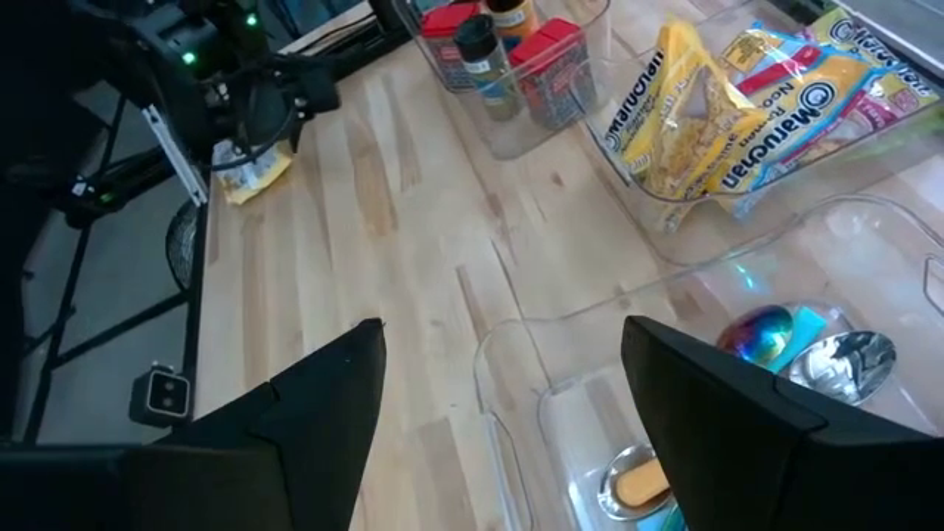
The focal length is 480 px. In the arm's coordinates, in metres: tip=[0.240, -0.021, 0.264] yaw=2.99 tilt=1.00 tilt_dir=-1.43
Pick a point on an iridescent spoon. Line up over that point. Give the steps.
Iridescent spoon: at (767, 332)
Spot straight below the gripper: (648, 491)
Offset right in the image ≈ 0.096 m
Offset up in the image ≈ 0.095 m
Image right, in the arm's axes = (cos(yaw), sin(yaw)) = (cos(2.99), sin(2.99)) = (-0.989, 0.151)
Image up, in the arm's axes = (-sin(yaw), cos(yaw)) = (-0.151, -0.989)
Move = offset right · image right + offset up · image up = 0.096 · (-0.989, 0.151) + 0.095 · (-0.151, -0.989) = (-0.109, -0.079) m
Goal = tip + move = (0.240, -0.021) + (-0.109, -0.079) = (0.131, -0.100) m
Distance to move = √((-0.109)² + (-0.079)²) = 0.135 m
Already lined up (within 0.02 m)? 0.135 ≥ 0.02, so no
